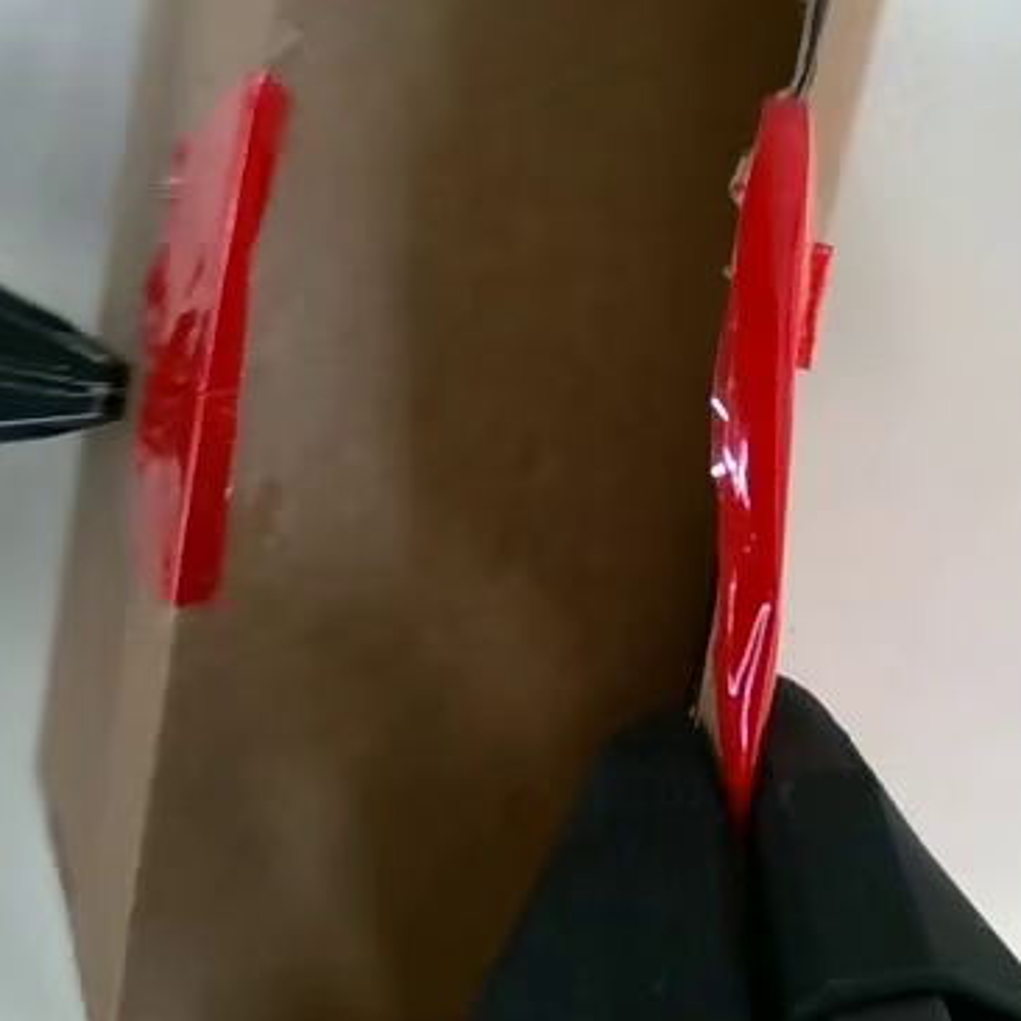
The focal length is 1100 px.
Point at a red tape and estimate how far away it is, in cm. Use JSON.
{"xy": [749, 481], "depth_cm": 7.7}
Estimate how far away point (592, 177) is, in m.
0.102
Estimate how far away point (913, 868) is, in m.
0.065
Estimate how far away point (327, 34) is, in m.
0.095
